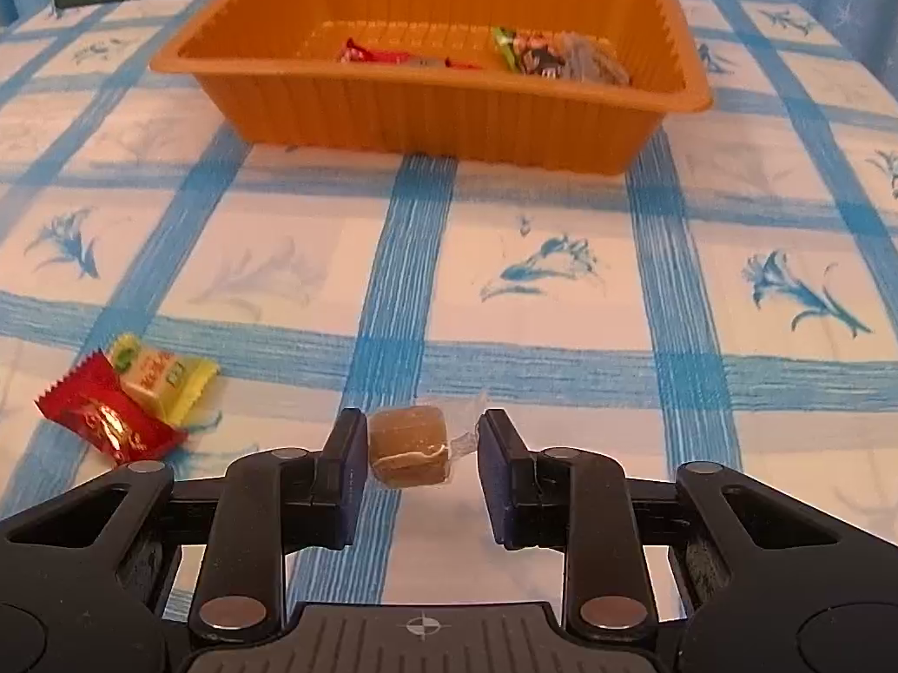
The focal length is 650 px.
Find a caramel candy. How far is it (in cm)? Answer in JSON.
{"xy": [407, 445], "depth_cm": 13.4}
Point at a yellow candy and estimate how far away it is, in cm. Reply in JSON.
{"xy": [160, 369], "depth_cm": 22.9}
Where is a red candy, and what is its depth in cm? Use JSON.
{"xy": [108, 417], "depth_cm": 20.4}
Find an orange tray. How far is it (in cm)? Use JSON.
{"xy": [425, 122], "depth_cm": 31.5}
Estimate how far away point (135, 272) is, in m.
0.285
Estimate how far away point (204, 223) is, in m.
0.309
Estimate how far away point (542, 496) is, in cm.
9.3
